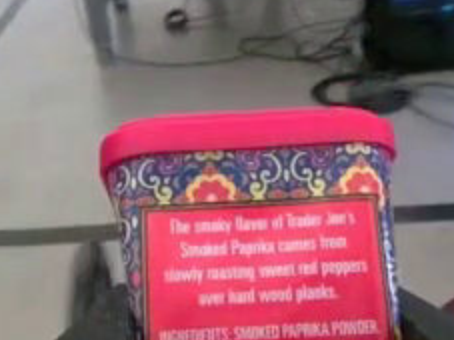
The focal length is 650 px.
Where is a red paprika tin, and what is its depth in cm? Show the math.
Position in the image: (261, 339)
Endpoints: (137, 339), (399, 326)
Size in the image = √((399 − 137)² + (339 − 326)²) = 262 px
Real size ≈ 3.6 cm
Distance = focal length × real size / size in the image = 650 × 3.6 / 262 = 8.9 cm
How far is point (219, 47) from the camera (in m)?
2.610
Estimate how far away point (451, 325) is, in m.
0.088
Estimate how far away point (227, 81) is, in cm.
236.3
